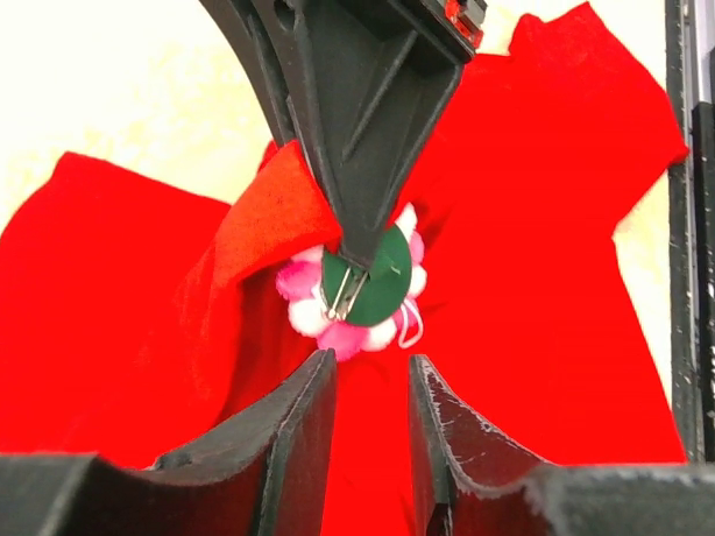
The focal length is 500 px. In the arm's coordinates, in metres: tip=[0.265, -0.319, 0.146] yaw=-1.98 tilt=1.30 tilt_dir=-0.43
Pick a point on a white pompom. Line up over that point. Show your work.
White pompom: pixel (305, 311)
Going straight down, the gripper lands at: (356, 436)
Offset right in the image: about -0.022 m
Offset up in the image: about 0.024 m
Image right, in the arm's axes = (cos(yaw), sin(yaw)) = (cos(-1.98), sin(-1.98)) = (-0.398, -0.917)
Image up, in the arm's axes = (-sin(yaw), cos(yaw)) = (0.917, -0.398)
Move = offset right * image right + offset up * image up = -0.022 * (-0.398, -0.917) + 0.024 * (0.917, -0.398) = (0.031, 0.011) m
Target = tip + move = (0.265, -0.319) + (0.031, 0.011) = (0.296, -0.308) m
Distance to move = sqrt(0.031^2 + 0.011^2) = 0.033 m
Lined up before moving (within 0.02 m)? 0.033 >= 0.02, so no
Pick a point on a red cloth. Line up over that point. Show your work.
Red cloth: pixel (93, 354)
Going straight down, the gripper lands at: (356, 436)
Offset right in the image: about -0.137 m
Offset up in the image: about 0.034 m
Image right, in the arm's axes = (cos(yaw), sin(yaw)) = (cos(-1.98), sin(-1.98)) = (-0.398, -0.917)
Image up, in the arm's axes = (-sin(yaw), cos(yaw)) = (0.917, -0.398)
Move = offset right * image right + offset up * image up = -0.137 * (-0.398, -0.917) + 0.034 * (0.917, -0.398) = (0.086, 0.112) m
Target = tip + move = (0.265, -0.319) + (0.086, 0.112) = (0.351, -0.207) m
Distance to move = sqrt(0.086^2 + 0.112^2) = 0.141 m
Lined up before moving (within 0.02 m)? 0.141 >= 0.02, so no
